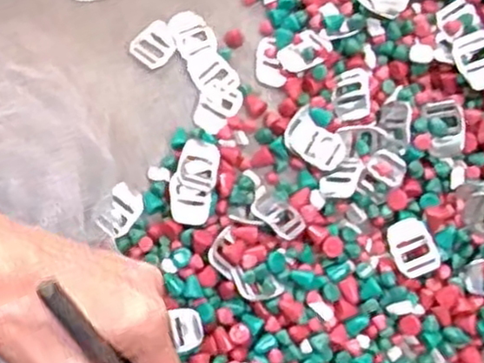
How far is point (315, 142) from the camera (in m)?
0.504
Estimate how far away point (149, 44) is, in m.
0.526
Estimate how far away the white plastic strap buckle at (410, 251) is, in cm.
48.6
